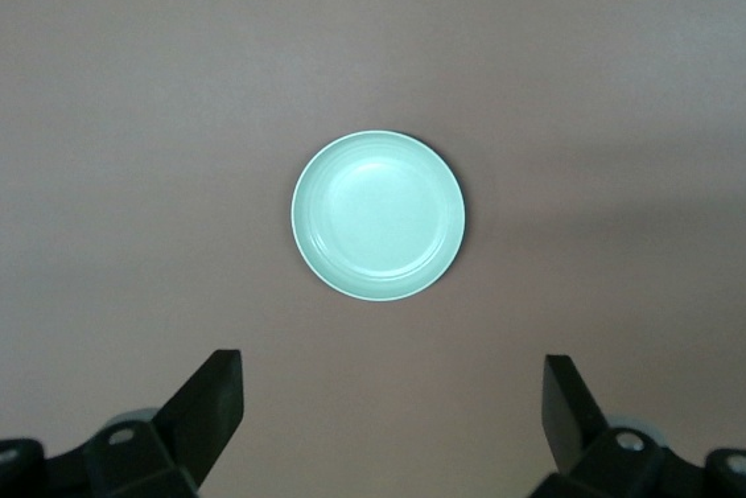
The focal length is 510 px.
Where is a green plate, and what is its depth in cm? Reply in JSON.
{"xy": [376, 210], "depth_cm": 60.7}
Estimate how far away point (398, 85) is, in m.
0.59
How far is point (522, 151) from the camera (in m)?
0.60
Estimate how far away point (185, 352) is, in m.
0.65
